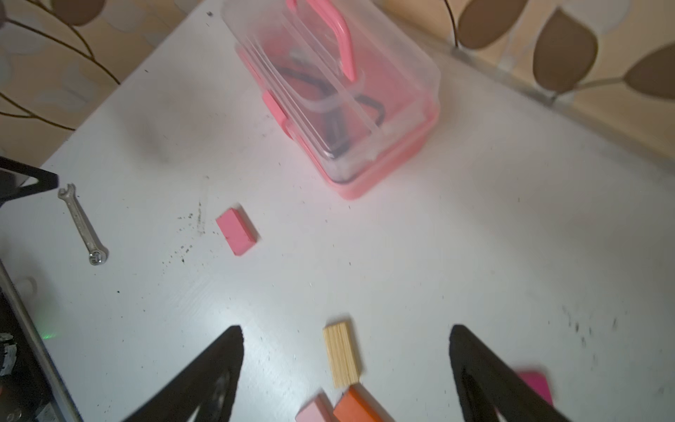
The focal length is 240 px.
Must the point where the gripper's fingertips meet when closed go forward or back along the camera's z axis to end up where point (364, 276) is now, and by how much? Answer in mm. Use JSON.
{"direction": "forward", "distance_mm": 214}

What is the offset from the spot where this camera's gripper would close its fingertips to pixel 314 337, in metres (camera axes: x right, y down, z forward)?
(-0.037, 0.103, 0.202)

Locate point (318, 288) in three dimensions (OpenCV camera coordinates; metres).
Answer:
(-0.032, 0.100, 0.312)

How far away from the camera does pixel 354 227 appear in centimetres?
32.7

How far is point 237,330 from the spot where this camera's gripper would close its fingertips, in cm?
4.4

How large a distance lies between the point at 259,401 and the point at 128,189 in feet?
1.217

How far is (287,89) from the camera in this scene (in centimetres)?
24.8

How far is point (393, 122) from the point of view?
0.249m

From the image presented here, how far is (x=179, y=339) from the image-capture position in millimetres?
318

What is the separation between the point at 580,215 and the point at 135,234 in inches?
24.68

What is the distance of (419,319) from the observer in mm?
288

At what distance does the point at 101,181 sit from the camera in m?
0.404

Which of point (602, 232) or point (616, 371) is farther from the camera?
point (602, 232)

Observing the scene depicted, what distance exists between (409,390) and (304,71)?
13.95 inches

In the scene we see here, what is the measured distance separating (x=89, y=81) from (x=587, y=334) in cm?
89.0

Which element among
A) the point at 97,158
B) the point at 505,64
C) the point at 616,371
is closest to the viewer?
the point at 616,371

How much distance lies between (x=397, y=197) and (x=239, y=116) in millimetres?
292

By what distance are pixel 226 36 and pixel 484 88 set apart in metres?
0.472

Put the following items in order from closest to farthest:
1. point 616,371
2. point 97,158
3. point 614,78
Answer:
point 616,371
point 614,78
point 97,158

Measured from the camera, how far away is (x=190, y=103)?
1.389 feet

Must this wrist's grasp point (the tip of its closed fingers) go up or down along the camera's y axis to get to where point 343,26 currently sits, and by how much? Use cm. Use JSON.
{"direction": "up", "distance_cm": 19.7}

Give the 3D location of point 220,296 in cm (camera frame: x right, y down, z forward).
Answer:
(-17.0, 11.5, 32.7)

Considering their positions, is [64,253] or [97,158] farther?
[97,158]

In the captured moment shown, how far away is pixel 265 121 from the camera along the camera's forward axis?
1.286ft

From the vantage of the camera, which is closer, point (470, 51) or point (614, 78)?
point (614, 78)

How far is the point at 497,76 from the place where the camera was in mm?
359

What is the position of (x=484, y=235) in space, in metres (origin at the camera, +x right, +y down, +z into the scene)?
(0.181, 0.034, 0.303)
